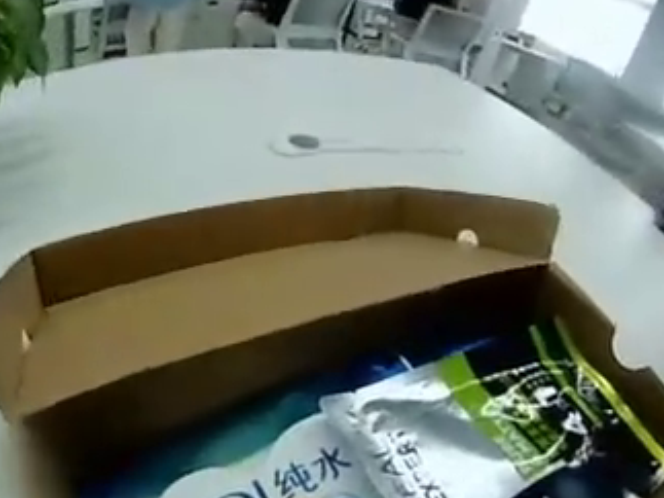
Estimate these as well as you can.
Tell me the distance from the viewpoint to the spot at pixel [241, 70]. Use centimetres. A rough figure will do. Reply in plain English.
The spot at pixel [241, 70] sits 78 centimetres from the camera.
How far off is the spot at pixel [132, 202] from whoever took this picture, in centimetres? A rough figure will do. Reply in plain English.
Relative to the camera, the spot at pixel [132, 202] sits at a depth of 38 centimetres.
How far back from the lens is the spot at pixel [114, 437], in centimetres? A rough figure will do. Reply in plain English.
The spot at pixel [114, 437] is at a depth of 14 centimetres.
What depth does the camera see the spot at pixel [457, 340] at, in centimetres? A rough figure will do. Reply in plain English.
The spot at pixel [457, 340] sits 23 centimetres from the camera.
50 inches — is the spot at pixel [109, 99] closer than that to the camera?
Yes
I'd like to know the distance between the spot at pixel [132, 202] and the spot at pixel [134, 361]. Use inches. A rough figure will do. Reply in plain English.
The 3D distance between the spot at pixel [132, 202] and the spot at pixel [134, 361] comes to 11 inches.
